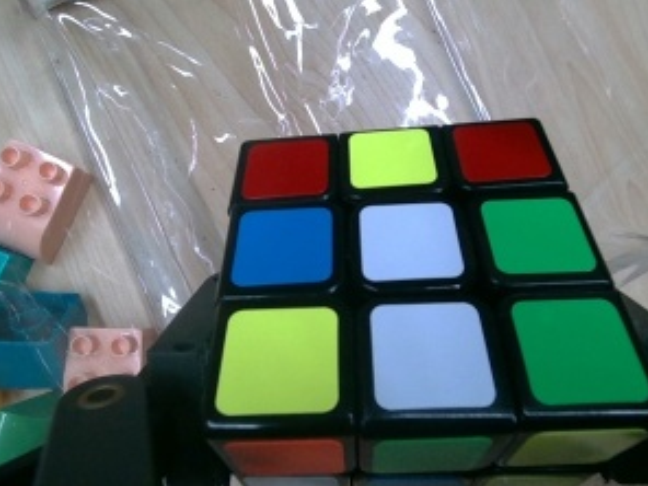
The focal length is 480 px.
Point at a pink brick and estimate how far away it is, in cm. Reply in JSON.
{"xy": [36, 189], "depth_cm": 20.7}
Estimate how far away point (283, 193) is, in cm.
8.5
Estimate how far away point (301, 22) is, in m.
0.25
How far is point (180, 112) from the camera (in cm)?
23.7
